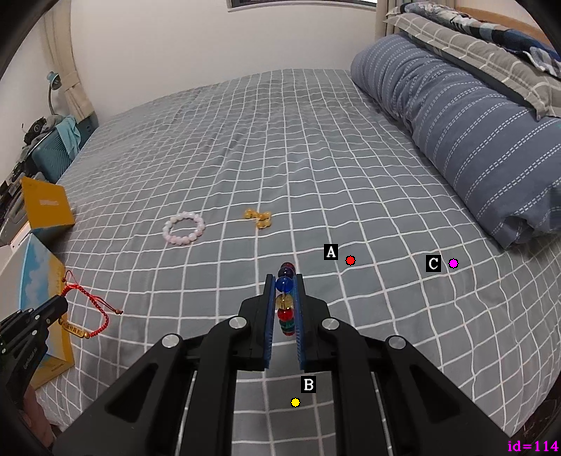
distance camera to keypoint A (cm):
25.6
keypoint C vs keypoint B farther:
keypoint C
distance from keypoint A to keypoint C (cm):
14.7
